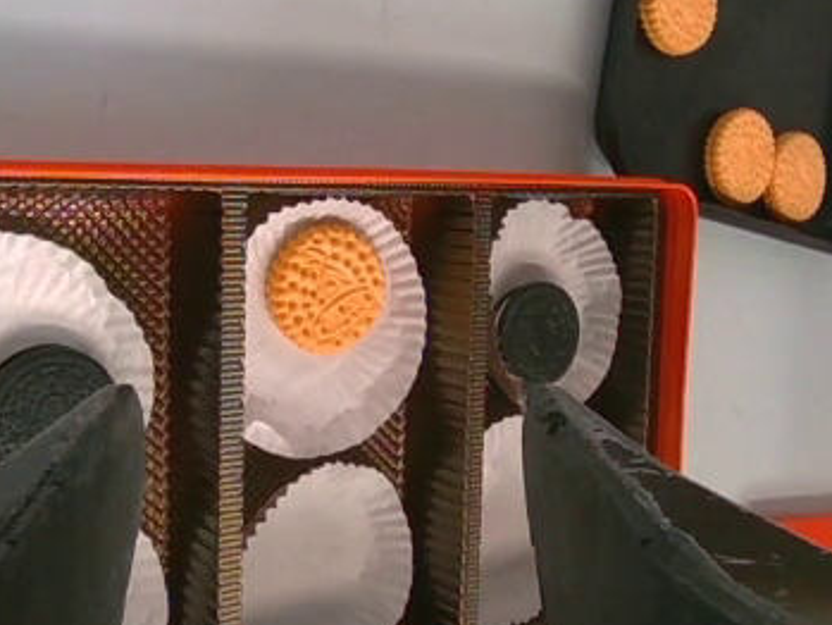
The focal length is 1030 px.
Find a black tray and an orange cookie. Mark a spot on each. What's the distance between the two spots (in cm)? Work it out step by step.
Black tray: pixel (787, 58), depth ~ 54.9 cm
Orange cookie: pixel (325, 277), depth ~ 38.4 cm
Difference in the image plane ~ 27.3 cm
Depth difference = 54.9 - 38.4 = 16.5 cm
Distance = sqrt(difference in the image plane**2 + depth difference**2) = sqrt(27.3**2 + 16.5**2) = 31.9 cm
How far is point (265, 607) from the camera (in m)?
0.389
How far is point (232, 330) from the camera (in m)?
0.335
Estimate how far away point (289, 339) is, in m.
0.382
